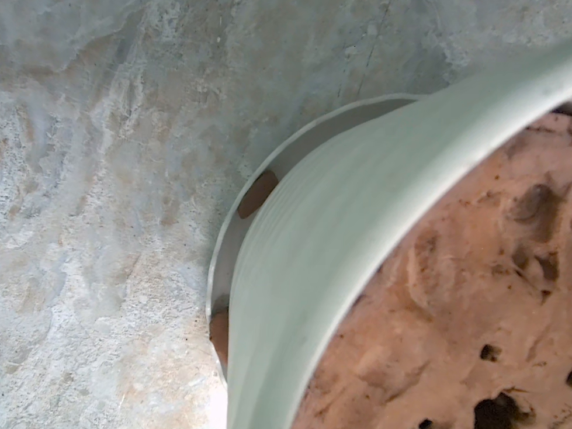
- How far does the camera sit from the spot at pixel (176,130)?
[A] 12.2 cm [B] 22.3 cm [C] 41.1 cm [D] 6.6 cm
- [B] 22.3 cm
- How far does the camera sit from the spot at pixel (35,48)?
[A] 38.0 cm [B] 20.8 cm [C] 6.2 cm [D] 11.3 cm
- [B] 20.8 cm
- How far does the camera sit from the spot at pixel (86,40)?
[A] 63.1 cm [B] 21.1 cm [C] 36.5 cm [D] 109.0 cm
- [B] 21.1 cm
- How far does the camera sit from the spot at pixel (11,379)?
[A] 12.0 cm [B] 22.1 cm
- [B] 22.1 cm
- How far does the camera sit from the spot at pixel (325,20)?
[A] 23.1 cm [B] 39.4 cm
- [A] 23.1 cm
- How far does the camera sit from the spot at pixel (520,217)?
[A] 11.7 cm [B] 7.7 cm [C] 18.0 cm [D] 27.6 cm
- [A] 11.7 cm
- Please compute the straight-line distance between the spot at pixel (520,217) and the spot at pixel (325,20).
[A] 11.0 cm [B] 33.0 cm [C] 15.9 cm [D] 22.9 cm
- [C] 15.9 cm
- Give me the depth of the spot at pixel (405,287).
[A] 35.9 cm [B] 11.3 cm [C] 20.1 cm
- [B] 11.3 cm
